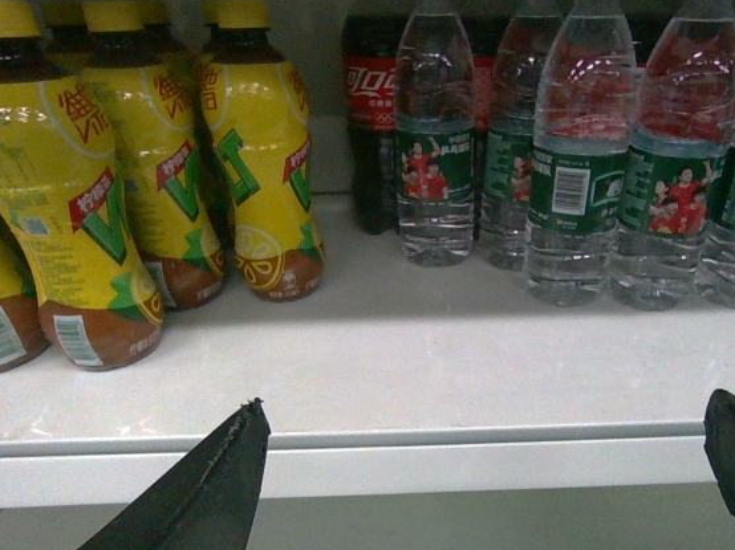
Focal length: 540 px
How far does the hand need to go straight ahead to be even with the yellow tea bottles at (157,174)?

0.265 m.

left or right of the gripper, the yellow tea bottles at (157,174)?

Left.

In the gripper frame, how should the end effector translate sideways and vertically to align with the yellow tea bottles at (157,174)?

Left 0.186 m / down 0.029 m.

